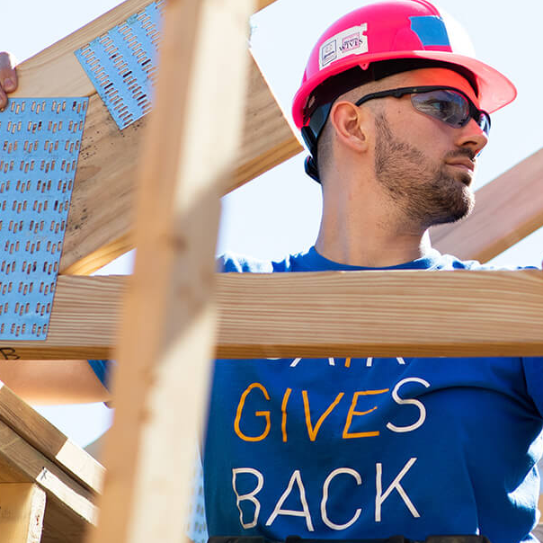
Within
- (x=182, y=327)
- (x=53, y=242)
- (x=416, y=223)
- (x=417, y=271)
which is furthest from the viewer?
(x=416, y=223)

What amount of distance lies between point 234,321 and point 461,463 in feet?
2.08

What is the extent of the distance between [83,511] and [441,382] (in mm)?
845

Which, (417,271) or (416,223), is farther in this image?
(416,223)

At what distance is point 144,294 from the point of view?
1062 millimetres

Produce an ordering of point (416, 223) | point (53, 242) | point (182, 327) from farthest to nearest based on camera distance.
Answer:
point (416, 223) > point (53, 242) > point (182, 327)

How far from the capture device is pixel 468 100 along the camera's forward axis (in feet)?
10.1

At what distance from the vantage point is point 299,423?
249 cm

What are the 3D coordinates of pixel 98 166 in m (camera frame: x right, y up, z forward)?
(-0.36, 0.22, 2.39)

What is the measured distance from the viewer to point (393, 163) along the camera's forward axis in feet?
9.98

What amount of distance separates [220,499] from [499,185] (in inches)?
67.8

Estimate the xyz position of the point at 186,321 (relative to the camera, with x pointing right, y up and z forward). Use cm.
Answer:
(-8, -5, 107)

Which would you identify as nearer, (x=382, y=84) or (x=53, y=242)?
(x=53, y=242)

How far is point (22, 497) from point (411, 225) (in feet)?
3.93

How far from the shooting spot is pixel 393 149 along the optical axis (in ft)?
10.0

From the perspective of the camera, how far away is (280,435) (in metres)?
2.51

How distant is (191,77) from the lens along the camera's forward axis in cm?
112

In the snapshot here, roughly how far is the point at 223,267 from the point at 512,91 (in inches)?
39.2

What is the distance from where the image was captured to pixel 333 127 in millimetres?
3241

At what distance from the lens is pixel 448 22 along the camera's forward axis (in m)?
3.20

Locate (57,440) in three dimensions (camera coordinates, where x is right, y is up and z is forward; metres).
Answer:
(-0.46, -0.36, 2.49)

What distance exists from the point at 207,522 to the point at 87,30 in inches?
45.1

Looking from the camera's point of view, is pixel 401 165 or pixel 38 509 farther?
pixel 401 165
